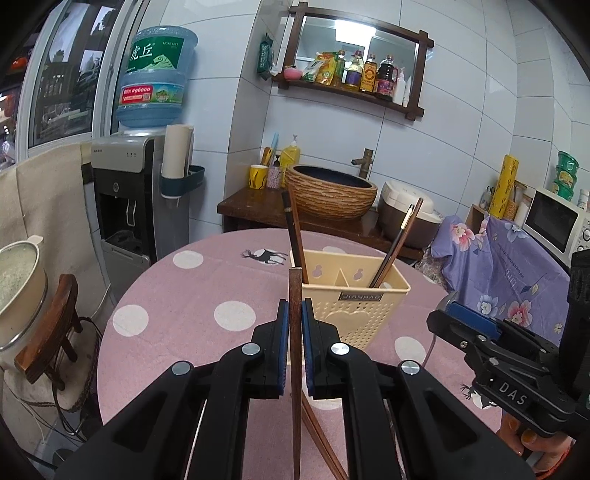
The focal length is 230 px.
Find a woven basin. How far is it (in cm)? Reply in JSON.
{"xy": [324, 192], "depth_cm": 75.5}
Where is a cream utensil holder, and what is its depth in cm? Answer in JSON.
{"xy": [343, 299], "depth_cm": 23.4}
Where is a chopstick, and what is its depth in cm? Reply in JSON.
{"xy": [412, 212], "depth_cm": 28.8}
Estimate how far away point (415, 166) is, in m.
1.038
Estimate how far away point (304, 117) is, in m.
1.017
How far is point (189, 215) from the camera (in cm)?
91.1
